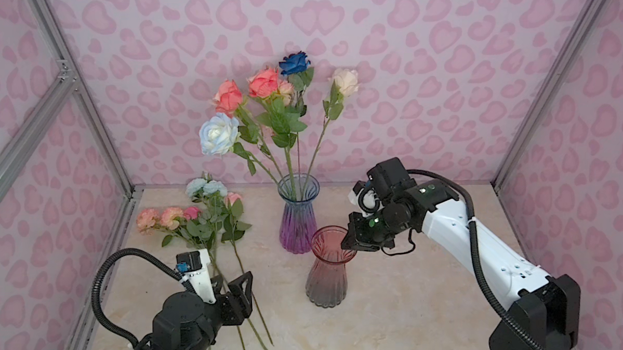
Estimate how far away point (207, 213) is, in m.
1.143
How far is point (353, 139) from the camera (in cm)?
114.4
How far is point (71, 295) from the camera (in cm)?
99.4
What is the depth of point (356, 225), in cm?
75.5
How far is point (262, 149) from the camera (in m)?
0.849
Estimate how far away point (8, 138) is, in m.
0.773
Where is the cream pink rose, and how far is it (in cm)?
(345, 81), 86.8 cm
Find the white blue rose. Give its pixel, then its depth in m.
(217, 134), 0.704 m
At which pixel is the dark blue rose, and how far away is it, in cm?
(296, 66), 87.0 cm
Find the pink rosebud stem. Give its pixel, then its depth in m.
(235, 229), 1.106 m
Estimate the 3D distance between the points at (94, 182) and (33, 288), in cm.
35.7
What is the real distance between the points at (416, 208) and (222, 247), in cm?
62.5
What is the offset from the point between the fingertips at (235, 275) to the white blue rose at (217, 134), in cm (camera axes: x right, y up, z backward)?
-2.6, 26.1, 3.9
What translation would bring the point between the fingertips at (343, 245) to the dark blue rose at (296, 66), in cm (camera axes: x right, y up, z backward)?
-10.1, 40.1, -1.9
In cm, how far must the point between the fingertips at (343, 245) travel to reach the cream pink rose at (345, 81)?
36.6
